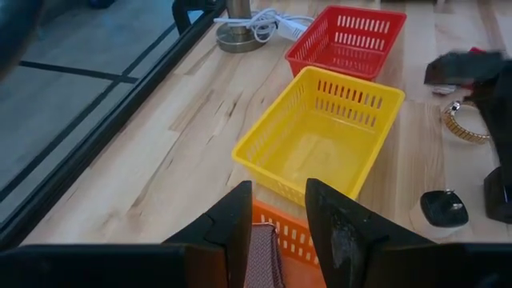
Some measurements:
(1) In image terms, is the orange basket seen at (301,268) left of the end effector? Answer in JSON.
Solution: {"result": false}
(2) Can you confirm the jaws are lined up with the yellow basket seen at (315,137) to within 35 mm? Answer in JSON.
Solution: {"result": false}
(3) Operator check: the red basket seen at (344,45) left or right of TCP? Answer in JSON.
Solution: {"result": "right"}
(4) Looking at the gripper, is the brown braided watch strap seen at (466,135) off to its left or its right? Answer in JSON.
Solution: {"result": "right"}
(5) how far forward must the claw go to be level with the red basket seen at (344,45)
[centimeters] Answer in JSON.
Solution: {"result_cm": 34.8}
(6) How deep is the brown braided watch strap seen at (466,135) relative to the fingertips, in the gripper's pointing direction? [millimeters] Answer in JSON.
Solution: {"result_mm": 166}
